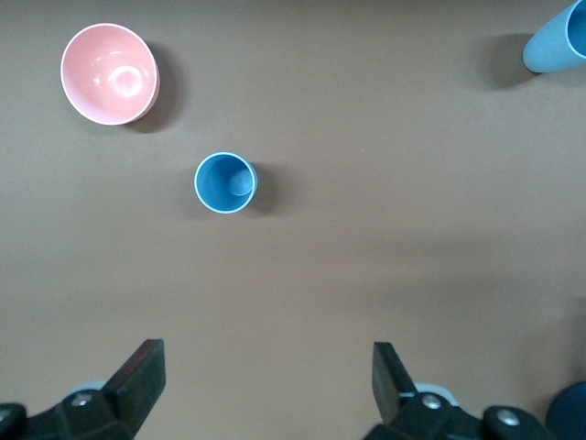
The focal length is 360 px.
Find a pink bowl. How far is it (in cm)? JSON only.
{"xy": [111, 80], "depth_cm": 52.9}
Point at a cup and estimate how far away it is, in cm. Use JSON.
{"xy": [224, 181], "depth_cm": 55.5}
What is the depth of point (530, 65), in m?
0.519
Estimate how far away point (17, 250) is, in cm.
58.6
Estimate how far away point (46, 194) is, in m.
0.571
